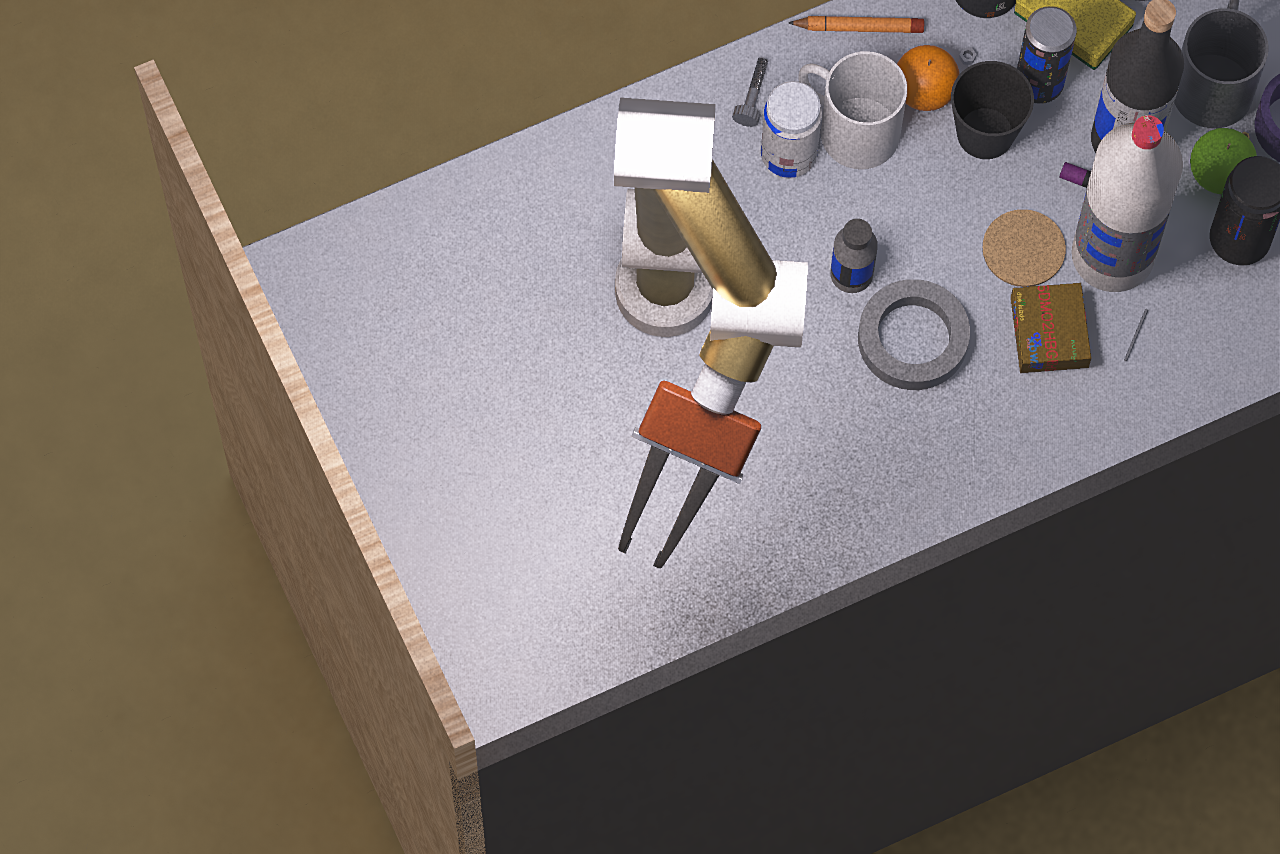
Operator: what is distance of the bolt located at 748,109 to the camera
Round it.
Robot: 452 centimeters
Operator: what is distance of the bottle located at 1126,205 to the camera
Round it.
Robot: 427 centimeters
Operator: what is distance of pixel 193,625 to the camera
Round it.
Robot: 501 centimeters
Operator: what is distance of pixel 1143,178 to the camera
Round it.
Robot: 424 centimeters
Operator: what is distance of pixel 685,572 to the camera
Round it.
Robot: 436 centimeters
Operator: what is distance of pixel 1085,272 to the camera
Round it.
Robot: 447 centimeters
Operator: Work out how far pixel 858,279 is from the camera's viewpoint. Round it.
Robot: 444 centimeters
